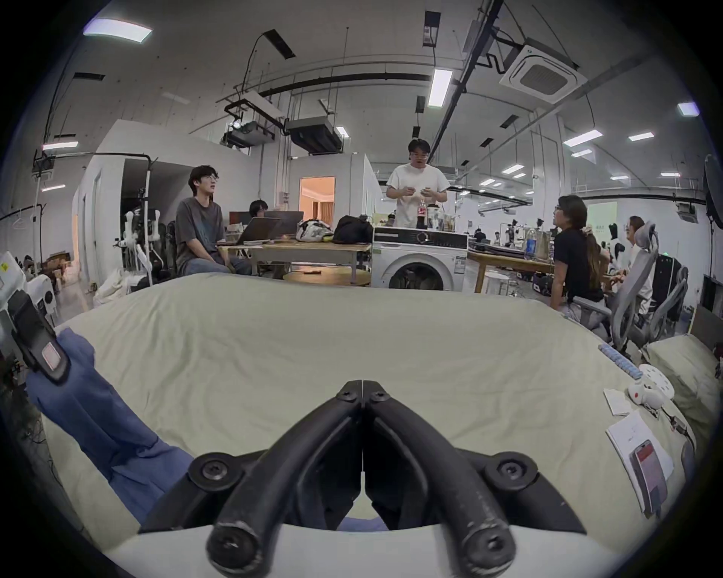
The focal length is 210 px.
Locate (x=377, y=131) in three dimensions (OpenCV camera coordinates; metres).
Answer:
(0.626, -6.037, 6.747)

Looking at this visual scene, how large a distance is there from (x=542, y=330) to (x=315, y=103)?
785.5cm

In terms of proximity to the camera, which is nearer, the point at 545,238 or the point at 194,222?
the point at 545,238

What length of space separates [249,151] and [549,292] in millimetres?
7972

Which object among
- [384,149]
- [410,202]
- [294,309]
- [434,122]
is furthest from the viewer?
[384,149]

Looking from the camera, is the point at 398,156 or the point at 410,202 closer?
the point at 410,202

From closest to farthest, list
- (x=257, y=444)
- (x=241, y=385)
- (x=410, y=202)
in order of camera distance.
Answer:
(x=257, y=444), (x=241, y=385), (x=410, y=202)

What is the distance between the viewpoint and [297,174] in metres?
5.67

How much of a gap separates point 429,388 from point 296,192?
6.63m

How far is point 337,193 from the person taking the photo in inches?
226.67

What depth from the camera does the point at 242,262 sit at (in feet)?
4.73

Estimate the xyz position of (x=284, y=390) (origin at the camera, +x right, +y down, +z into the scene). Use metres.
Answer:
(-0.123, 0.164, 0.307)

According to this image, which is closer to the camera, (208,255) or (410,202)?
(208,255)

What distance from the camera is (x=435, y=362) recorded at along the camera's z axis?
15.97 inches

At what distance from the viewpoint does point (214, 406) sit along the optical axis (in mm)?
242

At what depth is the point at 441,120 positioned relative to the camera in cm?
568.9

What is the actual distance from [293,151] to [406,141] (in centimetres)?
429.0

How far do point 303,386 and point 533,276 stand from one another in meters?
4.56

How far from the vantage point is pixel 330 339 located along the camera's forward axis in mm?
487

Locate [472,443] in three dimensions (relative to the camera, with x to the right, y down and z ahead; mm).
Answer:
(147, 205, 210)

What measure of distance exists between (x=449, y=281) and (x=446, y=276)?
37 millimetres

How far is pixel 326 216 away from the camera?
649.0 centimetres

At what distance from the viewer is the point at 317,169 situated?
5.60 meters
